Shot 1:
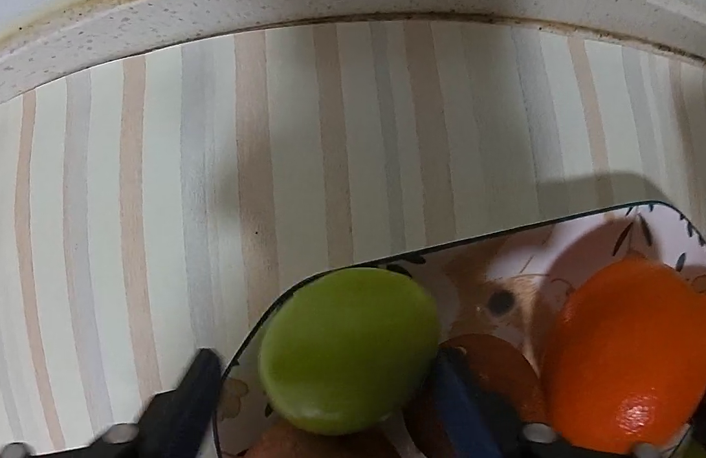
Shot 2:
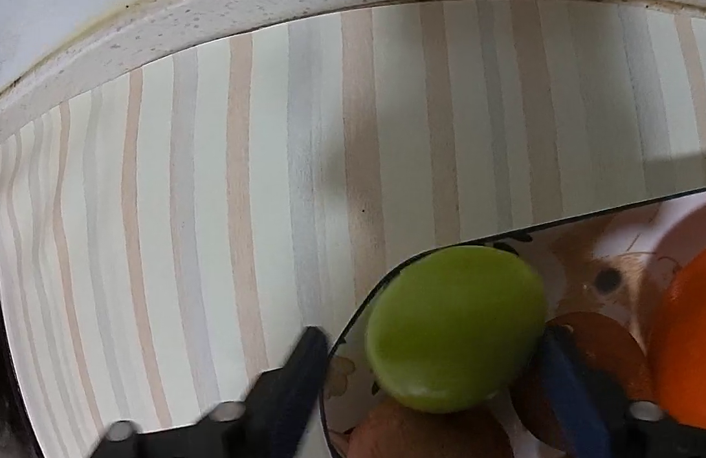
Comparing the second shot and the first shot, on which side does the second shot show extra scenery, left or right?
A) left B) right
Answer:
A
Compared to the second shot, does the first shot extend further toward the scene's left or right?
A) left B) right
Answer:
B
